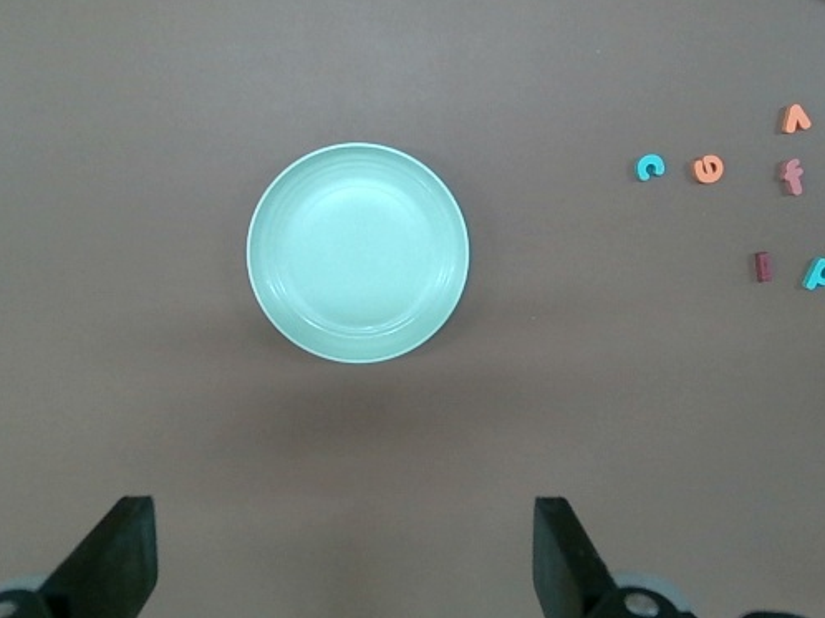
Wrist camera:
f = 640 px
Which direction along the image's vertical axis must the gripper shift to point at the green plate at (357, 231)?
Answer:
Up.
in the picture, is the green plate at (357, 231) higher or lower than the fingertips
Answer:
Higher.
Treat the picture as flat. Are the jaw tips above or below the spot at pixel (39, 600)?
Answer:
Above.
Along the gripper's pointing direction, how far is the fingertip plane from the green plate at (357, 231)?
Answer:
42.9 cm.
